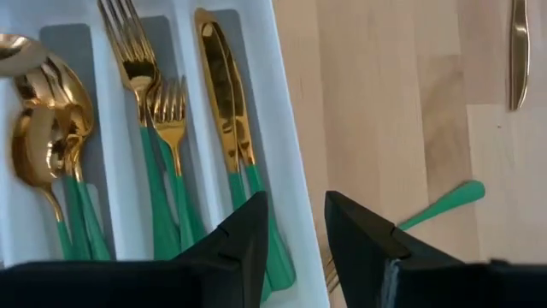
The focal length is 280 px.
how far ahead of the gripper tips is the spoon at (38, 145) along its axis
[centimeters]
7.5 cm forward.

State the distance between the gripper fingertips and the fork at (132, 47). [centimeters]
About 17.4 cm.

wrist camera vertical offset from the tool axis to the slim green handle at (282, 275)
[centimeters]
11.0 cm down.

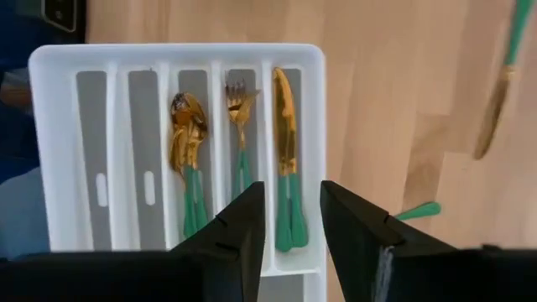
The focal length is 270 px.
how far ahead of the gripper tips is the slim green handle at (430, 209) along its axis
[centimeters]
23.1 cm forward.

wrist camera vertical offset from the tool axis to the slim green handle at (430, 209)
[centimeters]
15.3 cm down.

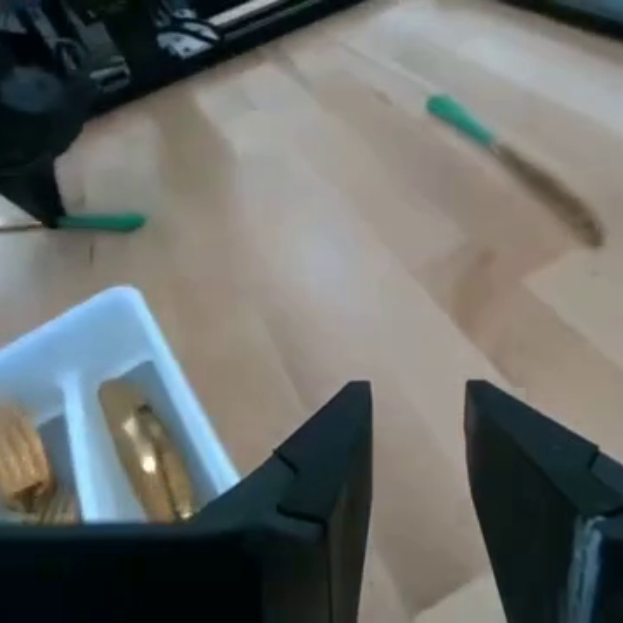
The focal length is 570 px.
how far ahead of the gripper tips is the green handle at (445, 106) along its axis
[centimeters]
41.2 cm forward.

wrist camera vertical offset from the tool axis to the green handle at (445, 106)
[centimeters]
5.1 cm up.

